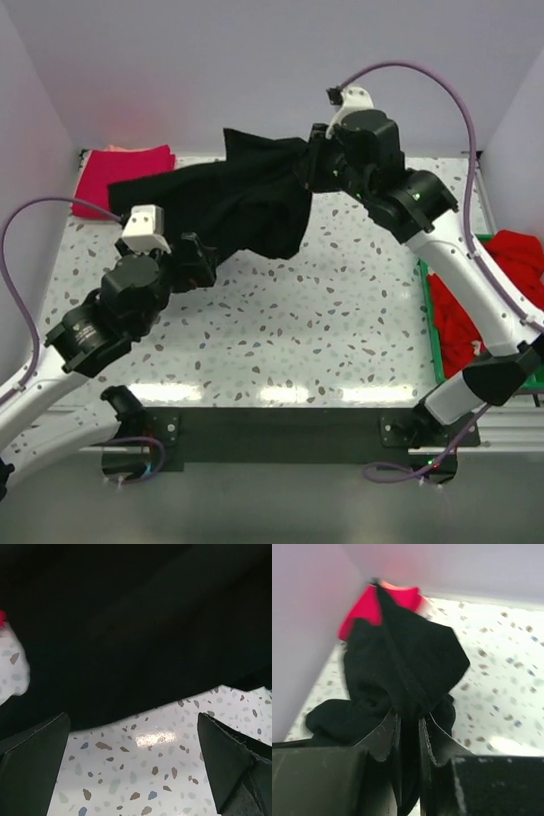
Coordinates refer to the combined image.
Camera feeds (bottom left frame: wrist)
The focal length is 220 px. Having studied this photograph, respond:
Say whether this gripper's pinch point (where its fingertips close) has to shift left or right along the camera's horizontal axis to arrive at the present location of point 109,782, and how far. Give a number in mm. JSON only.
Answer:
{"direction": "left", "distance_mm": 44}

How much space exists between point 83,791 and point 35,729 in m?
0.30

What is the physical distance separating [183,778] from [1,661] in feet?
1.34

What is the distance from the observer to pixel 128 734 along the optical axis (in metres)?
0.42

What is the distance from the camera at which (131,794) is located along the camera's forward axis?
380 millimetres

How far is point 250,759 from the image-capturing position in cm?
7.5

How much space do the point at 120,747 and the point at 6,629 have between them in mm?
325

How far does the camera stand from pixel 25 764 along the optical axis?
0.09m

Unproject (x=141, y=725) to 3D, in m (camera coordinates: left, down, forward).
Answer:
(-0.012, 0.091, 0.439)

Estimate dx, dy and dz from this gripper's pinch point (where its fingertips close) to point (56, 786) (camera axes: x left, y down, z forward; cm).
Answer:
(12.5, 14.5, 20.8)

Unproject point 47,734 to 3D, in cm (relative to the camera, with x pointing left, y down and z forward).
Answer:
(4.6, 2.8, 11.6)

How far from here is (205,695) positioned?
0.51 m

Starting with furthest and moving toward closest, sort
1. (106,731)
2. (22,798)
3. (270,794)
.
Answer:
(106,731) → (22,798) → (270,794)

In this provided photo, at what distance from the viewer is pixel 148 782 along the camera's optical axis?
0.40 m

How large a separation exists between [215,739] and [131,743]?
0.32 m

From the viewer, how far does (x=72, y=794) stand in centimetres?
35.7

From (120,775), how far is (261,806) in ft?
1.15

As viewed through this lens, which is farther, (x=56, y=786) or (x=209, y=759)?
(x=56, y=786)

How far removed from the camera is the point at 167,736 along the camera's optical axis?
444 mm

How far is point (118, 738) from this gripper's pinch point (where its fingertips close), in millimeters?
282

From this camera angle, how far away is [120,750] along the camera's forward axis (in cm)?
40.7

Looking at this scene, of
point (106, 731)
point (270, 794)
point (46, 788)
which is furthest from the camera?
point (106, 731)

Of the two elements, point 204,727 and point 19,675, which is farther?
point 19,675

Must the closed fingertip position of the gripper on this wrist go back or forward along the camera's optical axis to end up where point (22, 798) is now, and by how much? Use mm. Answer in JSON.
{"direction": "back", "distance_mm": 56}

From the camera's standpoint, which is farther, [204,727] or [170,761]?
[170,761]

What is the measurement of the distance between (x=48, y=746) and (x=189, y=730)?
1.275 ft

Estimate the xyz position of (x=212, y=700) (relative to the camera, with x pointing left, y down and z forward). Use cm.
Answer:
(-18.0, 4.7, 51.3)
